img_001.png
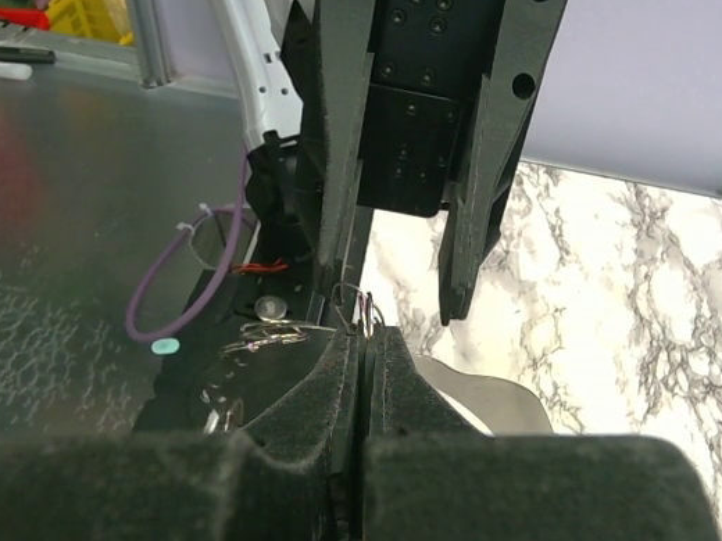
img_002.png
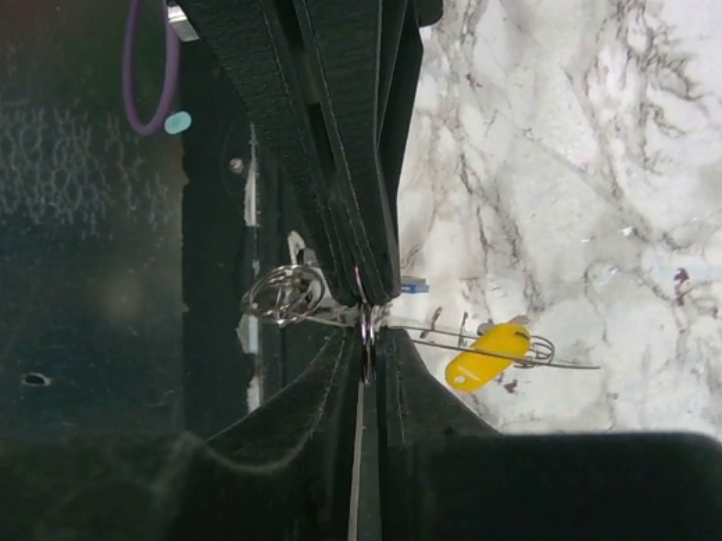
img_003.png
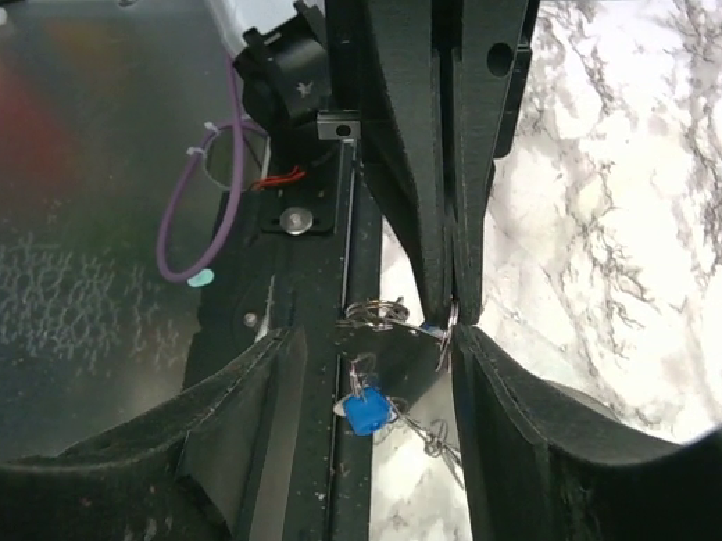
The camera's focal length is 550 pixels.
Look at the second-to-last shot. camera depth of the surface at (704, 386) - 34.0 centimetres
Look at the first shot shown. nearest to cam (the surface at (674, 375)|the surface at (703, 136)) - The surface at (674, 375)
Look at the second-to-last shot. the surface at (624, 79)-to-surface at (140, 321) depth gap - 7.8 centimetres
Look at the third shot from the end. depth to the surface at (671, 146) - 74.2 centimetres
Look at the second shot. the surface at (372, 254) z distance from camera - 12.9 centimetres
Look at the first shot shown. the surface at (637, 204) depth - 69.8 centimetres
